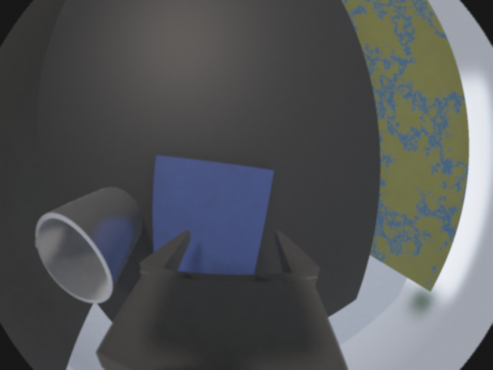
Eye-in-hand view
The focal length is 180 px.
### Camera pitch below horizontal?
71 deg

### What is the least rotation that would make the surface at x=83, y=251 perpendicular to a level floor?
1 deg

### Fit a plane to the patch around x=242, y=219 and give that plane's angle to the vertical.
90 deg

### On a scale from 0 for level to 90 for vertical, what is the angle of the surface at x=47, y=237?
90 deg

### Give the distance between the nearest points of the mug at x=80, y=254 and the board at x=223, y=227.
14 millimetres

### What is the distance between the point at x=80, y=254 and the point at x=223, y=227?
156 millimetres

